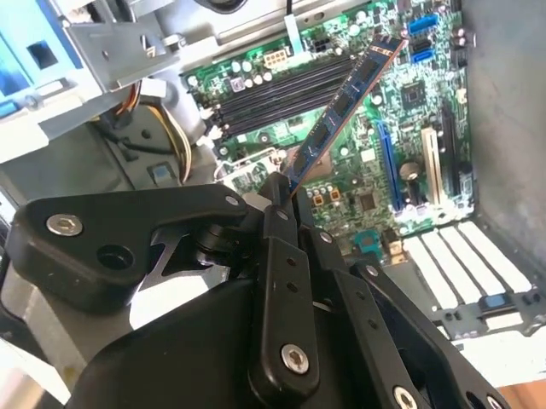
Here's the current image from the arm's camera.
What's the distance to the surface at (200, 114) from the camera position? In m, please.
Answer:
Its depth is about 0.307 meters.
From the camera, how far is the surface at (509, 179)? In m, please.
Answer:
0.294 meters.
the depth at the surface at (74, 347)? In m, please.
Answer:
Looks like 0.059 meters.
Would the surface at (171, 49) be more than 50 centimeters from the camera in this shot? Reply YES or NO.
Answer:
NO
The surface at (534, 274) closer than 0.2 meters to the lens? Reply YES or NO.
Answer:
NO
